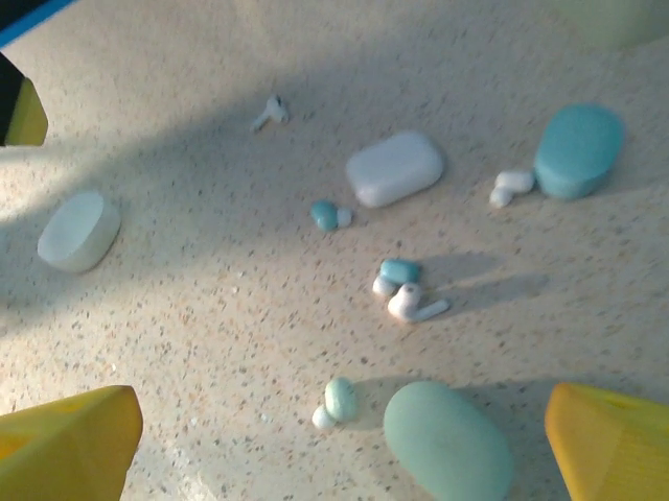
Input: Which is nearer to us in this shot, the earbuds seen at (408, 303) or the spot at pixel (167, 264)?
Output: the earbuds seen at (408, 303)
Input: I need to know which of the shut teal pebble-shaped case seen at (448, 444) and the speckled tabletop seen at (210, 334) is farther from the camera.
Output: the speckled tabletop
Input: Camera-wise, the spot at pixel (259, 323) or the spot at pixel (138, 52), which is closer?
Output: the spot at pixel (259, 323)
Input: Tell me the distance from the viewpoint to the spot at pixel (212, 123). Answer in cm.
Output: roughly 34.0 centimetres
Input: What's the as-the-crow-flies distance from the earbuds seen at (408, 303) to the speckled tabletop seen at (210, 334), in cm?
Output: roughly 12.2 centimetres
